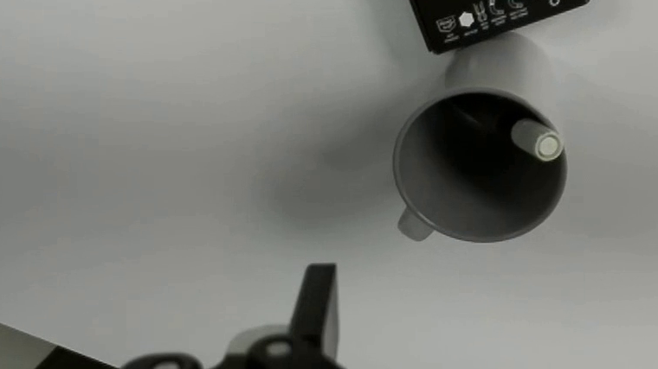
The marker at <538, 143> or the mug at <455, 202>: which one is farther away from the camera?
the mug

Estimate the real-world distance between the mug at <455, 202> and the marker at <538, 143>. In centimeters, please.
8.0 centimeters

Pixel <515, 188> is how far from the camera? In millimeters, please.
343 millimeters

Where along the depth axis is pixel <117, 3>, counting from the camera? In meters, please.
0.474 meters

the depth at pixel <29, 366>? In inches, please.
39.6 inches

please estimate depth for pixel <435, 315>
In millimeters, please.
515 millimeters

